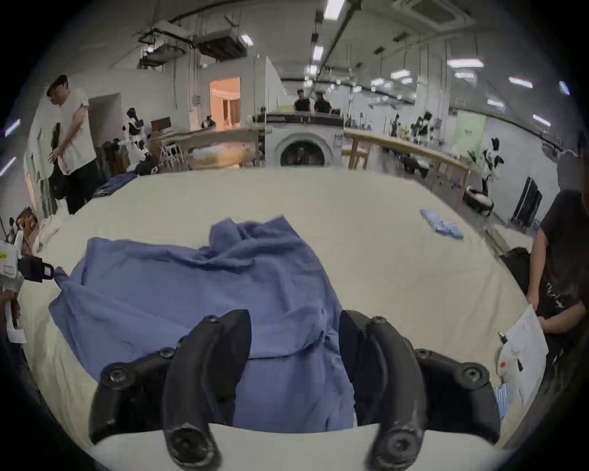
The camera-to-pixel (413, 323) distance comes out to 8.1 inches.
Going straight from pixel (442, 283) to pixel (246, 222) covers 16.6 inches.
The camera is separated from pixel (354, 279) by 11.0 inches.
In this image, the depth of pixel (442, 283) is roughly 10.4 inches.
